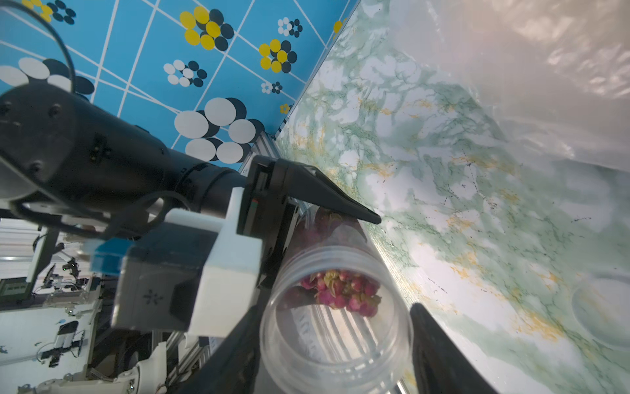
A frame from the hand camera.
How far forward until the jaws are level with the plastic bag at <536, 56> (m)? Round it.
0.05

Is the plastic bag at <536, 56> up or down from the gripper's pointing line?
up

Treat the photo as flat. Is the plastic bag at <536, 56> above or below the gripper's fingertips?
above

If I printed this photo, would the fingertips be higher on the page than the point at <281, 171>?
no

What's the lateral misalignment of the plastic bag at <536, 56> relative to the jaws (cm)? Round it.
right by 9

